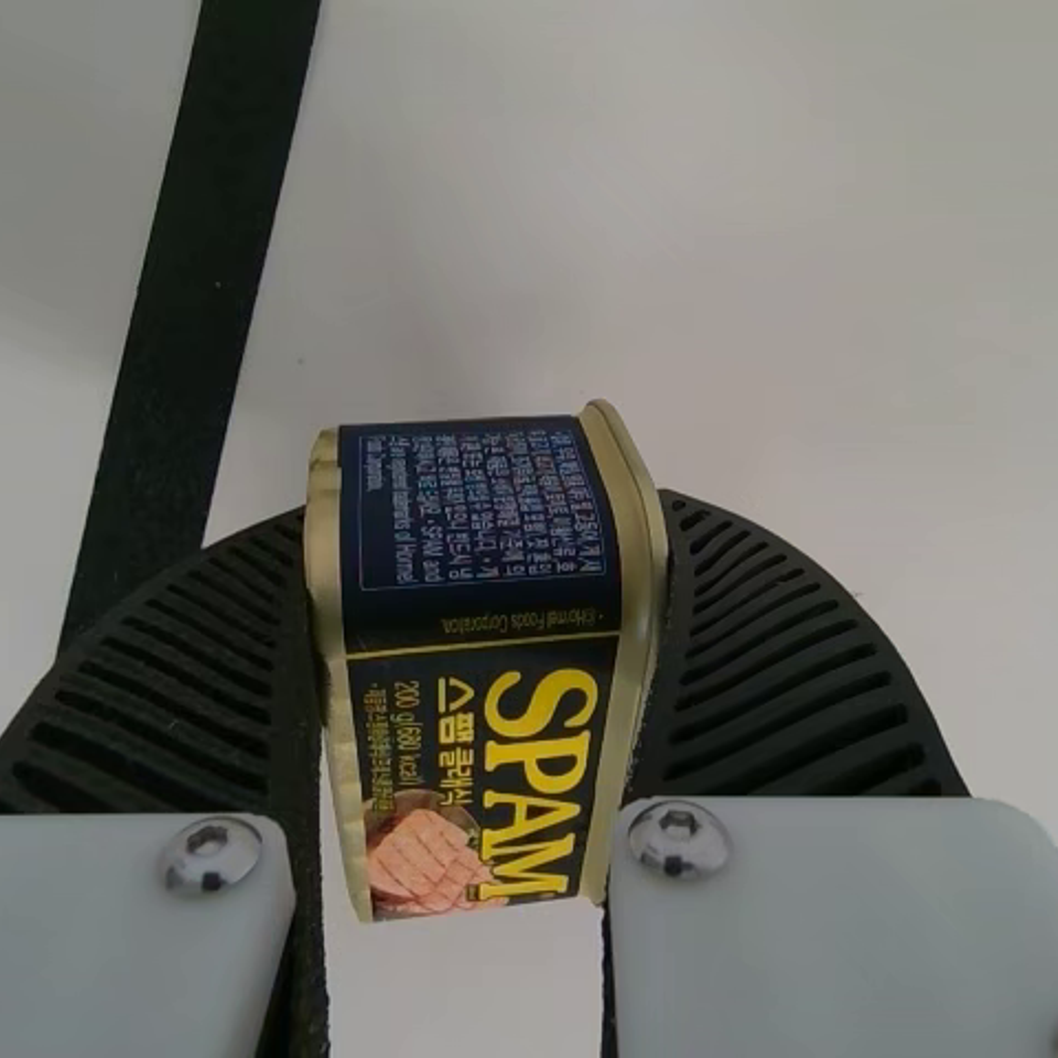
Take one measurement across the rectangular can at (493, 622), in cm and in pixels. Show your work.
True size ≈ 7.7 cm
Edge pixels: (474, 420), (520, 905)
Size in pixels = √((520 − 474)² + (905 − 420)²) = 487 px
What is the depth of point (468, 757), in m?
0.12
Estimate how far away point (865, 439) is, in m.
0.25
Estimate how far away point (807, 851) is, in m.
0.06
